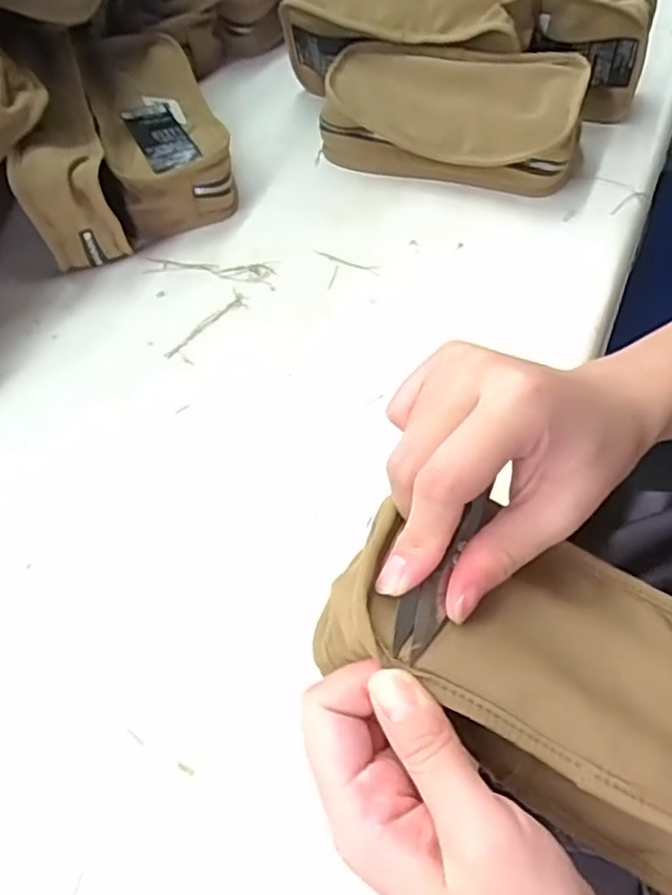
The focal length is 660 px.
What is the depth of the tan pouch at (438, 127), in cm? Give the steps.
Endpoints: (326, 90), (581, 127)
Actual span ~ 19.2 cm
Span in pixels = sqrt((581 - 326)**2 + (127 - 90)**2) = 258 px
Depth = focal length * actual span / span in pixels = 660 * 19.2 / 258 = 49.1 cm
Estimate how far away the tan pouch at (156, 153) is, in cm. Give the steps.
Endpoints: (136, 34), (181, 233)
Actual span ~ 15.9 cm
Span in pixels = sqrt((181 - 136)**2 + (233 - 34)**2) = 204 px
Depth = focal length * actual span / span in pixels = 660 * 15.9 / 204 = 51.4 cm
